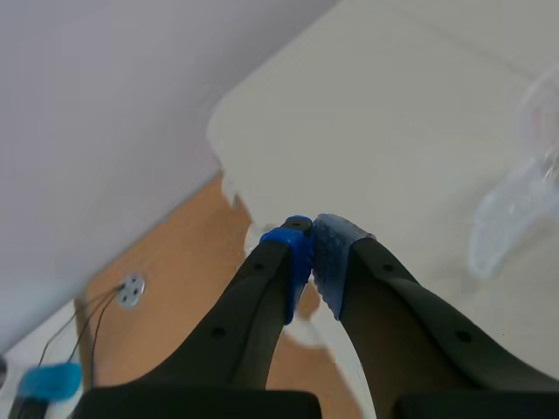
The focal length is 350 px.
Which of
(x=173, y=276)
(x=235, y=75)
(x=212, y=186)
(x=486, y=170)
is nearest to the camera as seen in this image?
(x=486, y=170)

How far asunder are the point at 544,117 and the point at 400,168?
0.118 m

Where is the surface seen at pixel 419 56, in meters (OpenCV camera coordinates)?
(0.146, -0.171, 0.364)

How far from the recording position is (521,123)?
285 millimetres

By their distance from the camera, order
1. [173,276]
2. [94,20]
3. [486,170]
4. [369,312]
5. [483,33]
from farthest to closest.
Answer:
[173,276], [94,20], [483,33], [486,170], [369,312]

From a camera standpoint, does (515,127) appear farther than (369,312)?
Yes

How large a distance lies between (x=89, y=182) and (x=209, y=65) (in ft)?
0.973

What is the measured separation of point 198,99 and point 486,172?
482 millimetres

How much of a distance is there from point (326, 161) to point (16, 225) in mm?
578

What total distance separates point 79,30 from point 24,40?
6.6 centimetres

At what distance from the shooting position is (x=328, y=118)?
381 millimetres

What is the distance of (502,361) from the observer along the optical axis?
0.056 metres

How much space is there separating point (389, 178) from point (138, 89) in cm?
43.4

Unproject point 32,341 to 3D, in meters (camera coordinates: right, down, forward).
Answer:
(-0.548, 0.275, 0.745)

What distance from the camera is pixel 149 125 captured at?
59.4cm

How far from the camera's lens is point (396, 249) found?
0.284 meters

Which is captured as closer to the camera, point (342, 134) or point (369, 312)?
point (369, 312)

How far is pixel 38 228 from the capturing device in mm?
626

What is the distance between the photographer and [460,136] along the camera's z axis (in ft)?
0.995

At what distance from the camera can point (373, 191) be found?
31.7cm

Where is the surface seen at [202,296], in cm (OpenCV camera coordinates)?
(-14.4, 14.3, 61.5)

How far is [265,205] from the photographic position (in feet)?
1.192
